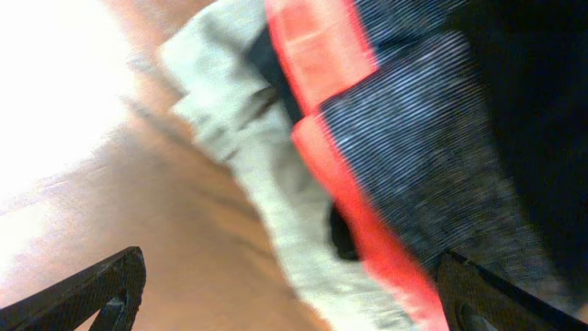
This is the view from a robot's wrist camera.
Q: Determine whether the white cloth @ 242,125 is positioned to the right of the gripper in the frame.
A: No
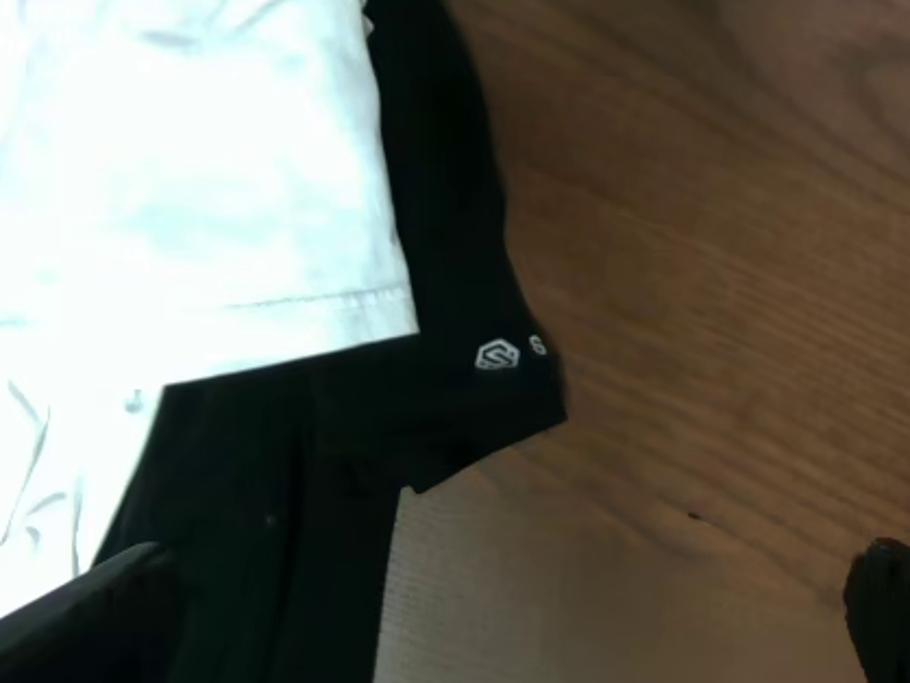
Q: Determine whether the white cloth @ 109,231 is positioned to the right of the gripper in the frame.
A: No
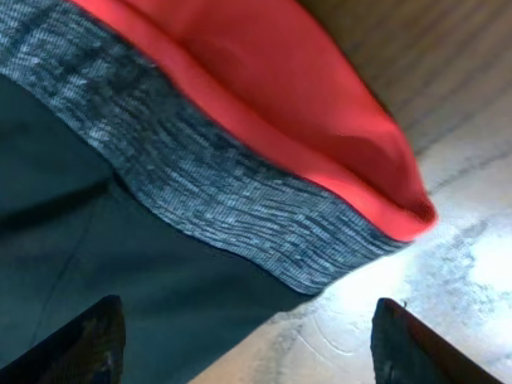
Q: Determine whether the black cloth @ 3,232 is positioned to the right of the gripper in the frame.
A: No
